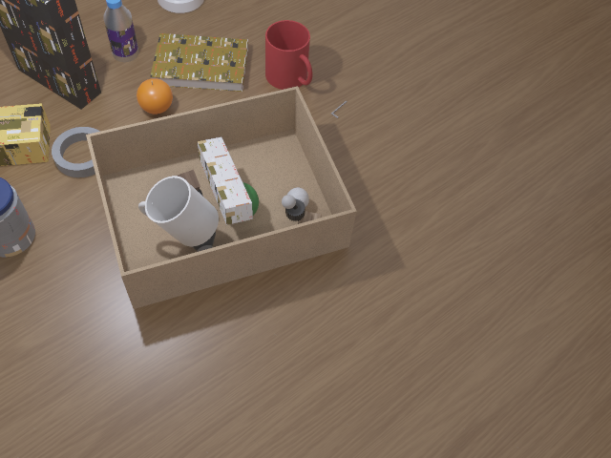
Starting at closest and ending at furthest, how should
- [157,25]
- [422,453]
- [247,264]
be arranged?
[422,453] → [247,264] → [157,25]

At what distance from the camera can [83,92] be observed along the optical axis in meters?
1.382

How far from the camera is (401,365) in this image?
3.768 feet

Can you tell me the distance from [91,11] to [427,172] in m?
0.845

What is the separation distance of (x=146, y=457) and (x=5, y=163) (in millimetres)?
639

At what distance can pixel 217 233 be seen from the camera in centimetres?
126.3

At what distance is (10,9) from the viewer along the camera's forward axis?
127.1 centimetres

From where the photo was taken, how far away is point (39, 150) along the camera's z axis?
51.15 inches

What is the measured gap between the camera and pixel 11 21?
4.284ft

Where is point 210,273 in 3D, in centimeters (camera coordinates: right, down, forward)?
(-16.1, 7.5, 116.7)

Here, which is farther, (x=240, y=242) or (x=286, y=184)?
(x=286, y=184)

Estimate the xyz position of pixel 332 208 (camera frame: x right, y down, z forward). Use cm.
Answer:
(5.1, -3.8, 128.1)

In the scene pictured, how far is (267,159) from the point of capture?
1359 mm

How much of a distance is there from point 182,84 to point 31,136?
330mm

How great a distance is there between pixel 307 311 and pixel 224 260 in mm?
173

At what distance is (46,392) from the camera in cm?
109.3

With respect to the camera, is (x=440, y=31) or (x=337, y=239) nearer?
(x=337, y=239)
